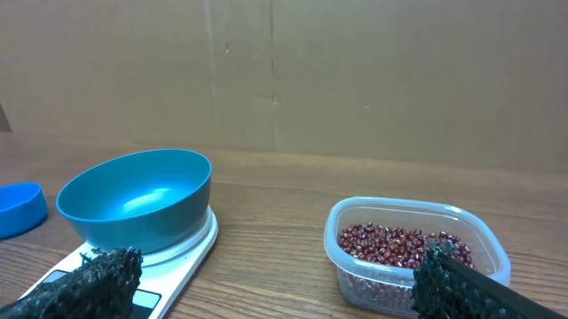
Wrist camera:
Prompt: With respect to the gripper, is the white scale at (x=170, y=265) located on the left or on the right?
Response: left

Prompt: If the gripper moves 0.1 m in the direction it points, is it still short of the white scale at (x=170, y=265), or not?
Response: yep

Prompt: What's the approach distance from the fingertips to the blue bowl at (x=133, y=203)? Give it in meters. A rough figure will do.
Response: 0.26 m

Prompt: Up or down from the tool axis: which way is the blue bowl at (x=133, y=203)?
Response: down

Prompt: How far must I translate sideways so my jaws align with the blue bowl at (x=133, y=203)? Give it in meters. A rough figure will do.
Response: 0.21 m left

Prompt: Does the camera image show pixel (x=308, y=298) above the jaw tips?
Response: nope

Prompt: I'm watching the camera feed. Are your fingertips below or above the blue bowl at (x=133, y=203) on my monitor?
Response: below

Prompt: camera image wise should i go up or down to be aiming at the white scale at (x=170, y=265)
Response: down

